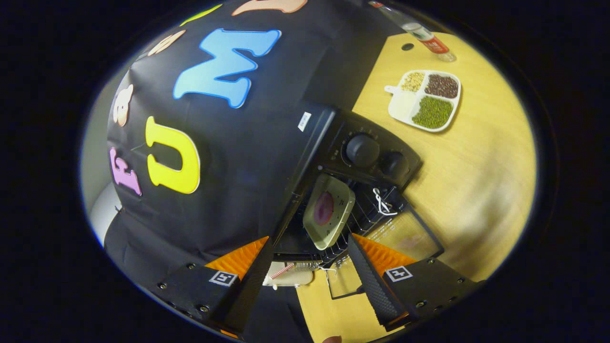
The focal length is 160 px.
* **the surface at (221, 105) vs the surface at (365, 231) closest:** The surface at (365, 231)
* **the surface at (269, 129) depth (from camera):** 41.1 centimetres
* **true distance the surface at (232, 168) to the surface at (221, 105):** 23.4 centimetres
* **the surface at (267, 127) camera range:** 40.7 centimetres
* **estimated depth of the surface at (237, 98):** 34.1 centimetres
* **less depth (the surface at (268, 105) vs the surface at (232, 168)):** The surface at (268, 105)
